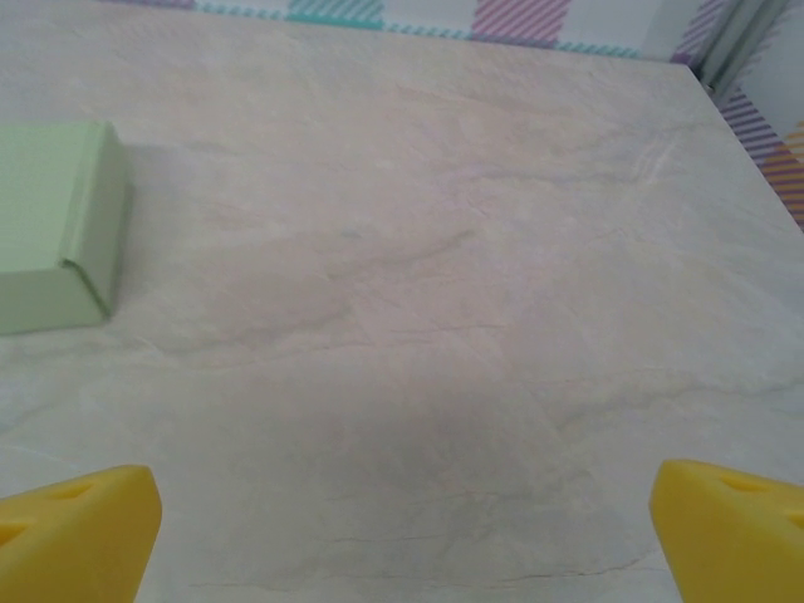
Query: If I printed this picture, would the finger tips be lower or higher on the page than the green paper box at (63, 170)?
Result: The finger tips are lower in the picture.
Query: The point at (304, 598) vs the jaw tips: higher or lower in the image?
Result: The point at (304, 598) is lower in the image.
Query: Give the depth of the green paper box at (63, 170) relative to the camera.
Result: The green paper box sits 23.5 centimetres from the camera.
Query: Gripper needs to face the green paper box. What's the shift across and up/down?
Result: To center the green paper box on the tool axis, the gripper moves 16.2 centimetres left and 2.6 centimetres up.
